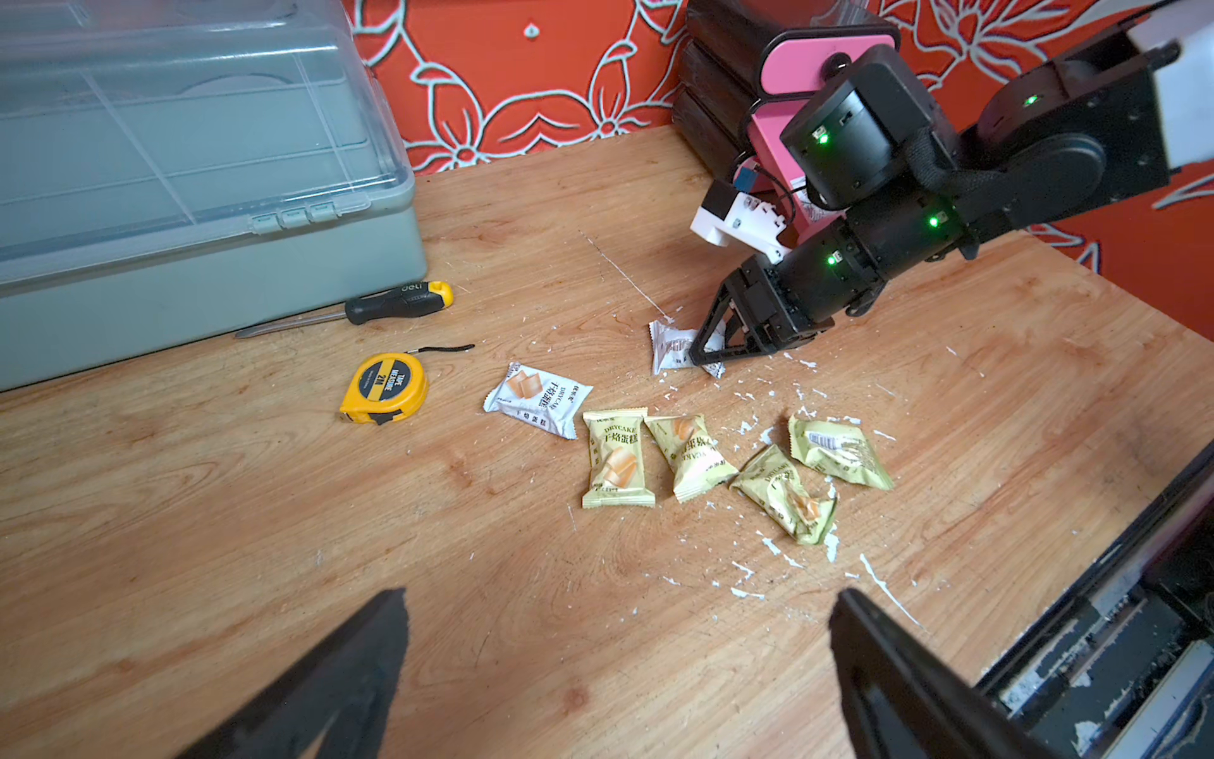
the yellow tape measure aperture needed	6.3 centimeters
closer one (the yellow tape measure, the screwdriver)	The yellow tape measure
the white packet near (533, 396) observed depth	35.6 centimeters
